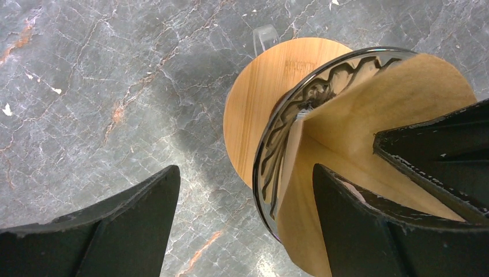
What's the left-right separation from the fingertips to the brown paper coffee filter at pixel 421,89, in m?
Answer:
It comes to 0.083 meters to the right.
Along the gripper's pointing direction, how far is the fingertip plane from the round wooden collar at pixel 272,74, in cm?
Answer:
I'd say 5.8 centimeters.
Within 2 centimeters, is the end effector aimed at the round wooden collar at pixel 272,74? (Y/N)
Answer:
N.
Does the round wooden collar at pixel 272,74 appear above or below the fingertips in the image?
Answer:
In the image, the round wooden collar at pixel 272,74 is above the fingertips.
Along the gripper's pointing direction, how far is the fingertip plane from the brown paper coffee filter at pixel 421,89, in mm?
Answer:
Around 11 millimeters to go.
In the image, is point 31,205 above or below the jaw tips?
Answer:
Point 31,205 appears below the jaw tips in the image.
